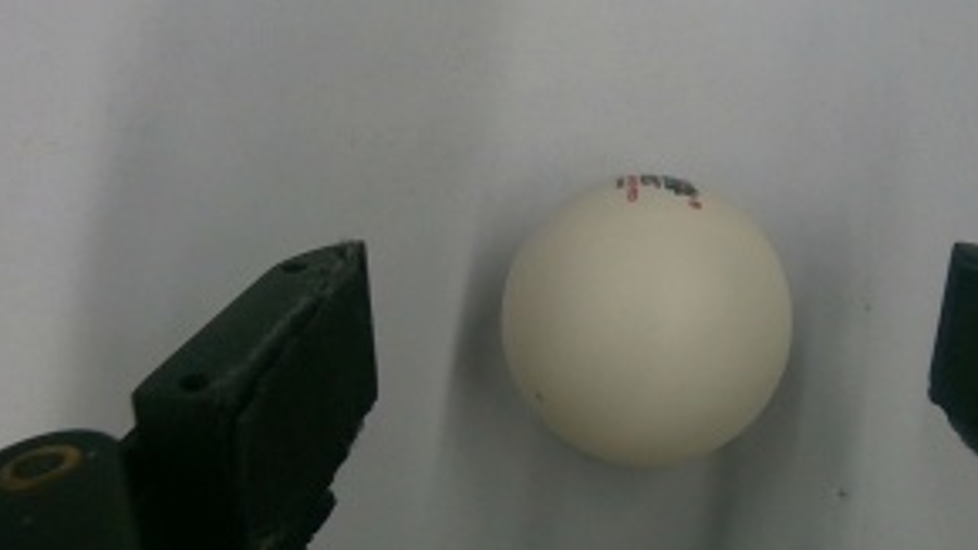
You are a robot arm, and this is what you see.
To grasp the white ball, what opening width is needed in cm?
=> 3.9
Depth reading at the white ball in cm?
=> 9.0
